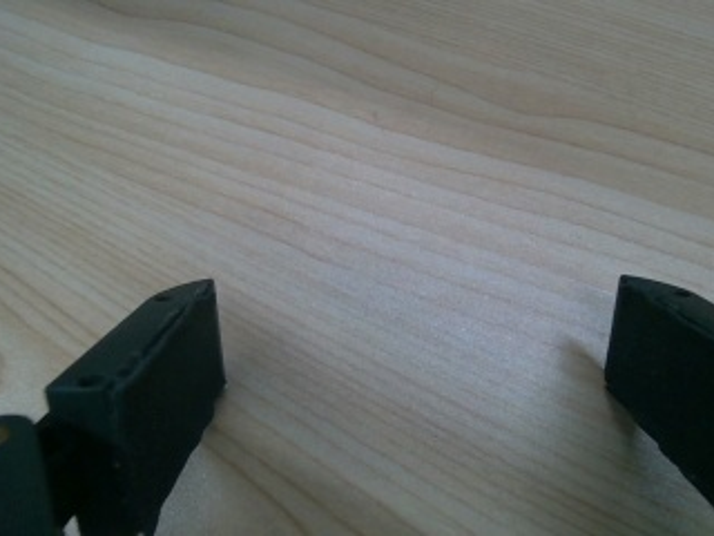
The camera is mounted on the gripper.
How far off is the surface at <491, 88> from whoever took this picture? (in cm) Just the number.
14.3
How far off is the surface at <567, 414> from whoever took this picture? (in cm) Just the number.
9.8
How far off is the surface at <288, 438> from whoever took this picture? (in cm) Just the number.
9.7
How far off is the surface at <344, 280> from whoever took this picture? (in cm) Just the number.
11.4
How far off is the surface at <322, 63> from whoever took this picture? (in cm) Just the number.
15.0
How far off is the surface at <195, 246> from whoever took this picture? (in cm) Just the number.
11.9
